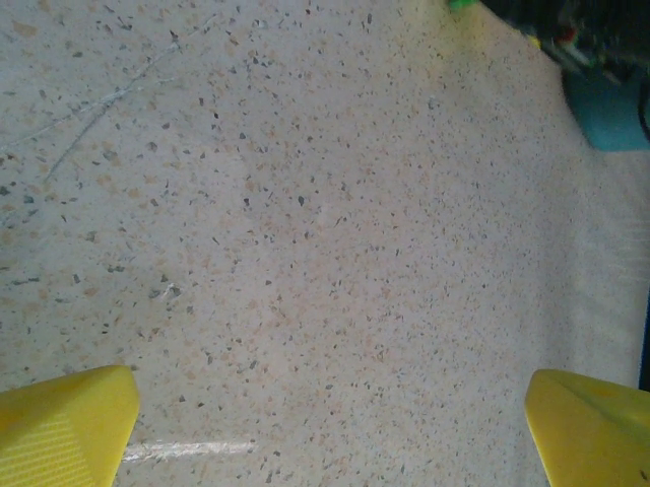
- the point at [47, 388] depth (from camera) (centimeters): 7.8
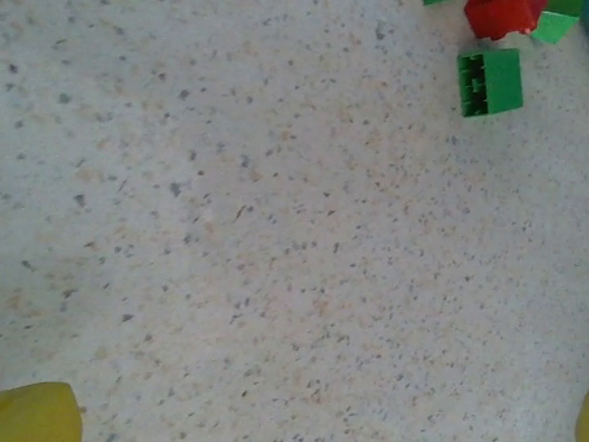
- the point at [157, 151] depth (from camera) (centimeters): 15.1
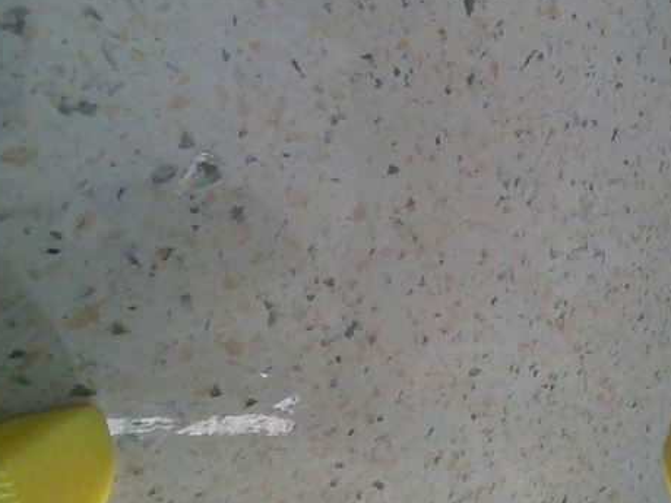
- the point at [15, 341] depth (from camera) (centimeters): 8.7
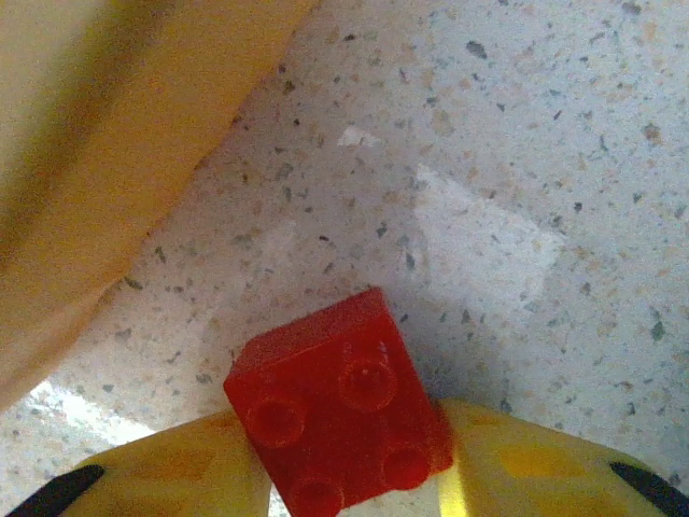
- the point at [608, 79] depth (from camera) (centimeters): 8.2
